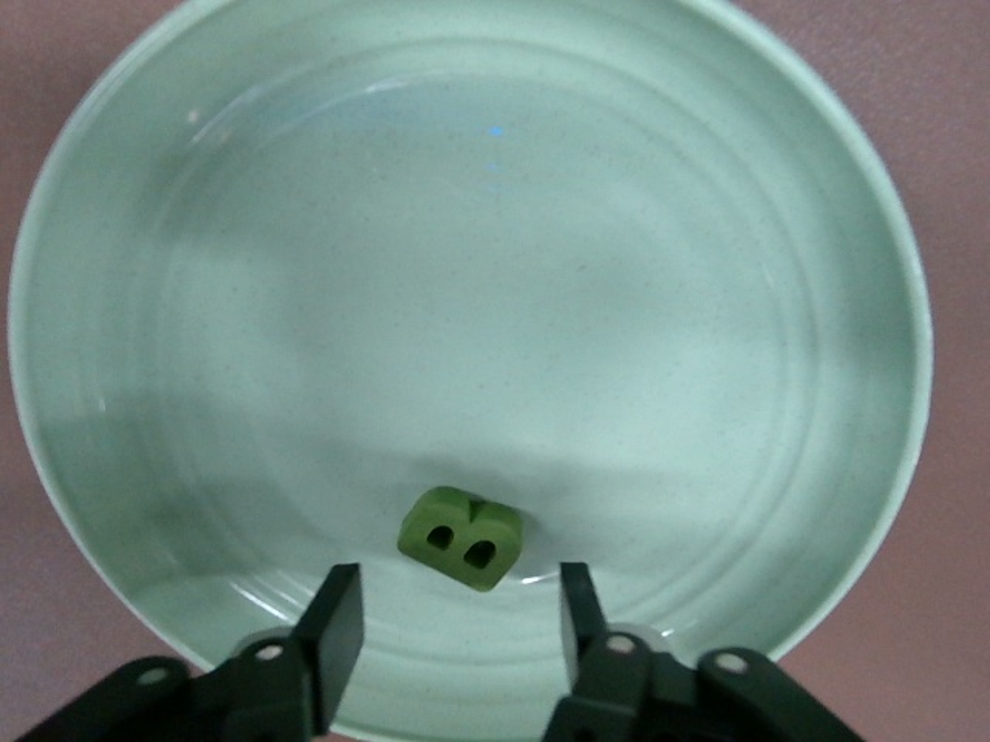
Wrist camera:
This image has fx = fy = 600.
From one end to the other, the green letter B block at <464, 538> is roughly 3.1 centimetres.
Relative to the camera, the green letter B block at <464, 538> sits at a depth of 15.7 centimetres.
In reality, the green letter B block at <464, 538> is 2.1 centimetres wide.
